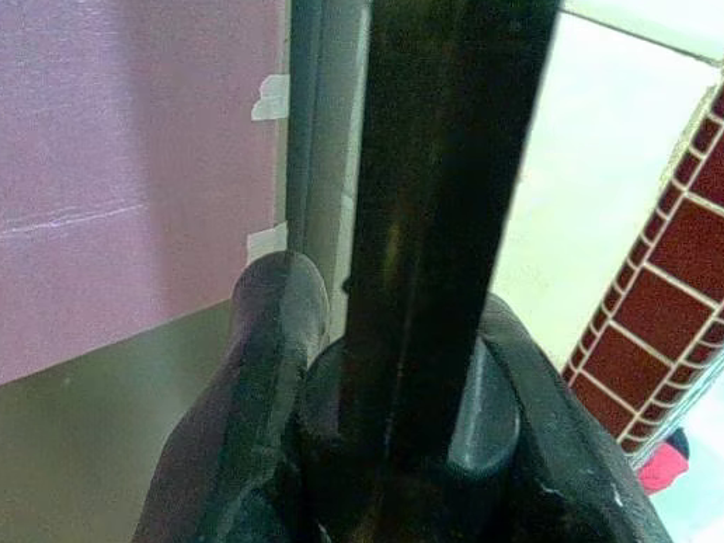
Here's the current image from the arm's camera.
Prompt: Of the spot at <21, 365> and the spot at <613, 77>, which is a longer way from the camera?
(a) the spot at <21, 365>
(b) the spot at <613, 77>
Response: (a) the spot at <21, 365>

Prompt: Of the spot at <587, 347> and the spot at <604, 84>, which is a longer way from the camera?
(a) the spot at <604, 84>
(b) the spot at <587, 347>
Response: (b) the spot at <587, 347>

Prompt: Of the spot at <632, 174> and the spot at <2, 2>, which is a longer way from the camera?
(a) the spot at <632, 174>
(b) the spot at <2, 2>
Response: (a) the spot at <632, 174>

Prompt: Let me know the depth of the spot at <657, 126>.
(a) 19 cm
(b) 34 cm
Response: (b) 34 cm

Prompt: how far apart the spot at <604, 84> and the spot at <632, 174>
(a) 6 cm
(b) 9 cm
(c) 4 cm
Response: (a) 6 cm

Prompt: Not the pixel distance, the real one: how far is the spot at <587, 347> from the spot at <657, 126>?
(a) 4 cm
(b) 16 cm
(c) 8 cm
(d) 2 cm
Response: (b) 16 cm

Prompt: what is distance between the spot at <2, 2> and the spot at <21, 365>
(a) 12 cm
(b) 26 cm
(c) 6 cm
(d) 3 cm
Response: (b) 26 cm

